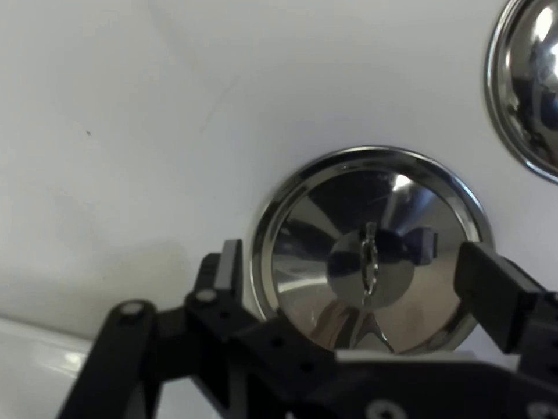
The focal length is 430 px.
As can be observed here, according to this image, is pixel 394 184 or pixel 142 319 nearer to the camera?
pixel 142 319

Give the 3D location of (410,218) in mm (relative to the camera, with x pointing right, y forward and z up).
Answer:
(54, 179, -4)

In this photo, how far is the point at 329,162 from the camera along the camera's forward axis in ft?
0.579

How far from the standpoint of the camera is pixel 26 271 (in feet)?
0.633

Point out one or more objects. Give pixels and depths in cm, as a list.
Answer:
- thin upright loop handle (373,262): 18.2 cm

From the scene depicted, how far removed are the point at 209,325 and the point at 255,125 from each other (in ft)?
0.311

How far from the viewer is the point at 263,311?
0.189m

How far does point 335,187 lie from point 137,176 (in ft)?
0.278

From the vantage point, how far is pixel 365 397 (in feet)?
0.245

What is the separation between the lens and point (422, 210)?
17.8 cm

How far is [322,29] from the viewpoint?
0.169 meters

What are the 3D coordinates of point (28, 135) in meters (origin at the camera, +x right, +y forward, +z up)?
(-0.109, 0.183, 0.032)

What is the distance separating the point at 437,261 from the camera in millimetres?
181

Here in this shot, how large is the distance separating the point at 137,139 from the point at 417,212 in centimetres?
12.1

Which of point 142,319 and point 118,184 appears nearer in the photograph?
point 142,319

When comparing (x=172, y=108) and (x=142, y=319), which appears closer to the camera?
(x=142, y=319)

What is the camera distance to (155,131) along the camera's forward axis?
17.9 cm

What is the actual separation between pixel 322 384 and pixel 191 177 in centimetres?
12.1
